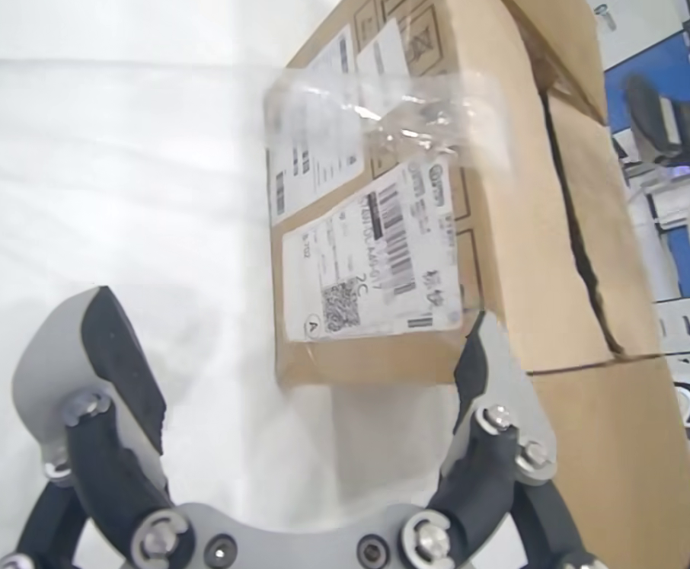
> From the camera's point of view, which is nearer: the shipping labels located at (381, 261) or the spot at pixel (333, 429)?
the shipping labels located at (381, 261)
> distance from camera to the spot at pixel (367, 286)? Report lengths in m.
0.186 m
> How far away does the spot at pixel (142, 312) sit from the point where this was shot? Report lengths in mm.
190 mm
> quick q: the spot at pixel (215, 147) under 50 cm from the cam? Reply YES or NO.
YES
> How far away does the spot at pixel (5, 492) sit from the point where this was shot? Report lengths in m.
0.132 m
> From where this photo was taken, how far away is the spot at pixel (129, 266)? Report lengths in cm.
19.1 cm
